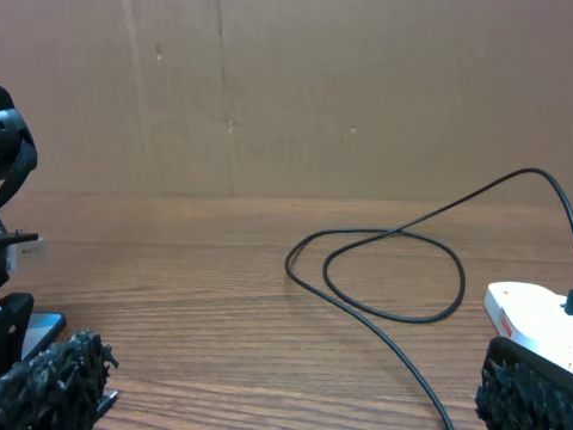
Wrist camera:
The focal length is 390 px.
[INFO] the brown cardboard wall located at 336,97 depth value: 56.4 cm
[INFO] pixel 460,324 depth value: 35.4 cm
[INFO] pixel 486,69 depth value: 51.9 cm
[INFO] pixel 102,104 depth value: 61.5 cm
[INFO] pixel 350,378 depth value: 30.6 cm
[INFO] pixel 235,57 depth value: 56.0 cm
